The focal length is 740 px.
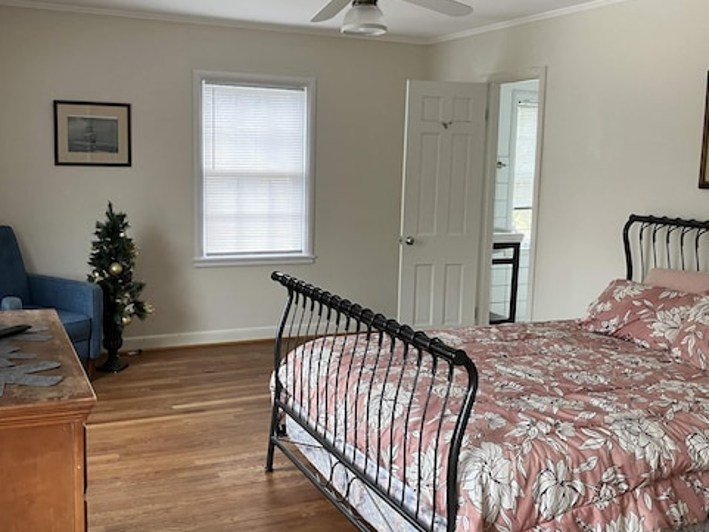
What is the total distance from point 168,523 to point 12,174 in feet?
10.3

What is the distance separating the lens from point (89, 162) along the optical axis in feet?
17.4

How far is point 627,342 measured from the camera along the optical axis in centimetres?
378

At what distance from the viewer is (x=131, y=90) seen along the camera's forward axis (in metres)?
5.38

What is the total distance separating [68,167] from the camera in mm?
5258

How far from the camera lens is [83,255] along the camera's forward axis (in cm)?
536

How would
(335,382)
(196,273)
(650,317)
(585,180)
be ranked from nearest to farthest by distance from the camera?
(335,382) < (650,317) < (585,180) < (196,273)

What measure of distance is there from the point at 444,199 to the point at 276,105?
5.12ft

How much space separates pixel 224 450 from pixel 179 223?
2368 millimetres

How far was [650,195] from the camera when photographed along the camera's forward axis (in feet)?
14.5

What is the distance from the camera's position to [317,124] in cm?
606

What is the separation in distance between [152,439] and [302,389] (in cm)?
109

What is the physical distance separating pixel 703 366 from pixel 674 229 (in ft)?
3.80

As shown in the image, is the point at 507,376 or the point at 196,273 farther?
the point at 196,273

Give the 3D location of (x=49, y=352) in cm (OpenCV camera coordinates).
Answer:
(-93, 26, 221)

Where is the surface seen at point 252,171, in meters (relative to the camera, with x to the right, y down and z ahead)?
(-0.82, -0.76, 5.90)

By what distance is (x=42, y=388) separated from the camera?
6.09 ft

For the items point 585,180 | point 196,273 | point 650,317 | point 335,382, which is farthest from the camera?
point 196,273

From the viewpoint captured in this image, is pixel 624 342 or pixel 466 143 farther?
pixel 466 143

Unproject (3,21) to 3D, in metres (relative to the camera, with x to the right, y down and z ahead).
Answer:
(-2.40, -1.67, 4.94)

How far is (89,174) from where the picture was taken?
5.33 meters

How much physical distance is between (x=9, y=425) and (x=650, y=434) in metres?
2.03
